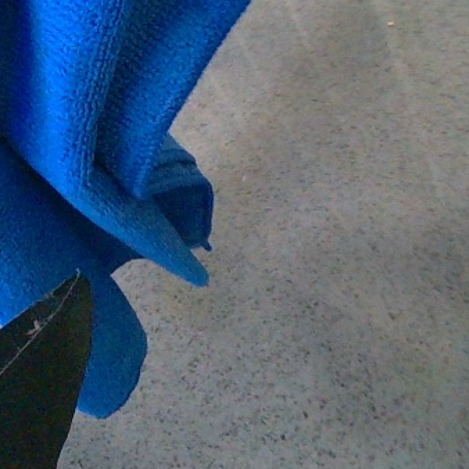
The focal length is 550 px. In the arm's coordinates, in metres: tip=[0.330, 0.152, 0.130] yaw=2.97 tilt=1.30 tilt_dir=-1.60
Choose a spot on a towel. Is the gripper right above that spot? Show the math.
Towel: at (29, 38)
Where the gripper would land: below the image
Error right in the image ≈ -0.045 m
Error up in the image ≈ 0.049 m
Image right, in the arm's axes = (cos(yaw), sin(yaw)) = (cos(2.97), sin(2.97)) = (-0.985, 0.171)
Image up, in the arm's axes = (-sin(yaw), cos(yaw)) = (-0.171, -0.985)
Move = error right × image right + error up × image up = -0.045 × (-0.985, 0.171) + 0.049 × (-0.171, -0.985) = (0.036, -0.056) m
New position = tip + move = (0.330, 0.152) + (0.036, -0.056) = (0.366, 0.096) m
Distance to move = √(0.036² + (-0.056)²) = 0.067 m
Lined up (within 0.02 m)? 0.067 ≥ 0.02, so no
